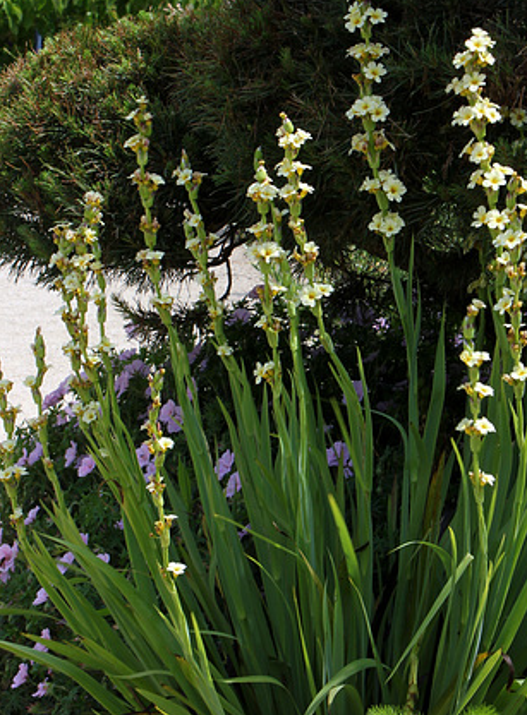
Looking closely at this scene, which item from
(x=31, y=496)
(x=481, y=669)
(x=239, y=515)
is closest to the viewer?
(x=481, y=669)

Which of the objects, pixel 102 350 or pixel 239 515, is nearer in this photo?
pixel 102 350

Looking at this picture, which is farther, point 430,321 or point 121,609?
point 430,321

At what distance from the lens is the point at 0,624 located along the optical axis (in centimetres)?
256

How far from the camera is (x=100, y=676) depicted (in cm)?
226

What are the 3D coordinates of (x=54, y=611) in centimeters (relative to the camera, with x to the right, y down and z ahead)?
(-46, 56, 252)

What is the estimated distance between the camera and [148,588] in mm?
1994

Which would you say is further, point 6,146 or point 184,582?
point 6,146

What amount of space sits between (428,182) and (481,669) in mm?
931

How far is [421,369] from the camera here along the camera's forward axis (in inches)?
128

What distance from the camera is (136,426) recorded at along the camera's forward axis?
3.29m

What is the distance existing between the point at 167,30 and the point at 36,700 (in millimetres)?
1993

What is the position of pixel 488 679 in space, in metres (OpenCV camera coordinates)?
(0.37, 0.53, 1.86)

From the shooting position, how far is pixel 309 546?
1906 millimetres

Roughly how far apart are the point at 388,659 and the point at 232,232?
61.8 inches

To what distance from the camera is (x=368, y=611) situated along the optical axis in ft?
6.37

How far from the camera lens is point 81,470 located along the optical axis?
9.44ft

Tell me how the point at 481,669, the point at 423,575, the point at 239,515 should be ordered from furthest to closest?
the point at 239,515 → the point at 423,575 → the point at 481,669

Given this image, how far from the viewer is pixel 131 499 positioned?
1.90 meters

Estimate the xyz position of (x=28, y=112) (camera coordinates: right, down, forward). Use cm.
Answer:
(-69, -72, 342)

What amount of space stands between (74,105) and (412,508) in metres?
1.86

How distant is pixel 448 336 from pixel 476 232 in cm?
123

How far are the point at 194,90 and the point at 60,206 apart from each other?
0.61 m
